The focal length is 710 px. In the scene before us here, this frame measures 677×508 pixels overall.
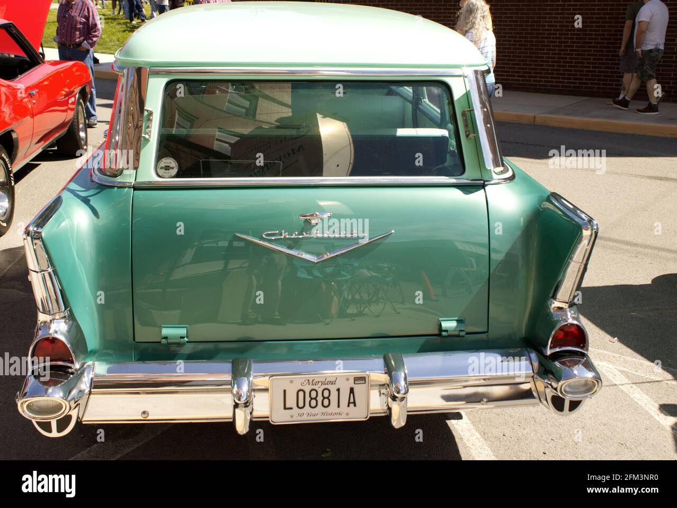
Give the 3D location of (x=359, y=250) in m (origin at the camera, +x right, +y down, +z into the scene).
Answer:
(0.09, -0.02, 2.92)

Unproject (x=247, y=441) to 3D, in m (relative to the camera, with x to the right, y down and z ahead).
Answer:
(-0.45, 0.92, 3.47)

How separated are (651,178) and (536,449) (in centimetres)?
585

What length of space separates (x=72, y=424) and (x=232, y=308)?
0.77 m

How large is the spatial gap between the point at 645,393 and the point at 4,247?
5.01 metres

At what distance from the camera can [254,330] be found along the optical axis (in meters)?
2.96

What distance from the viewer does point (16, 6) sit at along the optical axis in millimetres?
8665

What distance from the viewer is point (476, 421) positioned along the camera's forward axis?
3690mm

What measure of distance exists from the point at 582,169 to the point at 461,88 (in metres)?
6.10

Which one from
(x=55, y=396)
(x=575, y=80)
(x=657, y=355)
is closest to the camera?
(x=55, y=396)

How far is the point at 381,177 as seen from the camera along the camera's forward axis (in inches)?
121

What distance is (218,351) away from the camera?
2.96m

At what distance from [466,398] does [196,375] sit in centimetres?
109

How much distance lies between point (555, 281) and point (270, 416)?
1319 mm

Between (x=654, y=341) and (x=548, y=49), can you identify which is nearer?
(x=654, y=341)

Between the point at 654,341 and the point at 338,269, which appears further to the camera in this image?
the point at 654,341

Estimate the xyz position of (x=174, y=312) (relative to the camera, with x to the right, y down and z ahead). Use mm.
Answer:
(-673, 242, 2904)

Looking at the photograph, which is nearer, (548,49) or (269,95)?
(269,95)

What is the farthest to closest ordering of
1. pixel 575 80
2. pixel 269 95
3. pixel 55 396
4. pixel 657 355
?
pixel 575 80, pixel 657 355, pixel 269 95, pixel 55 396

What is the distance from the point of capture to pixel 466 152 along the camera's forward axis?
316cm

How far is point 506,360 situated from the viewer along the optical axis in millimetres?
2940

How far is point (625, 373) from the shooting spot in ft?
13.7

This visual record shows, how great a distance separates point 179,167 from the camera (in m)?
3.10
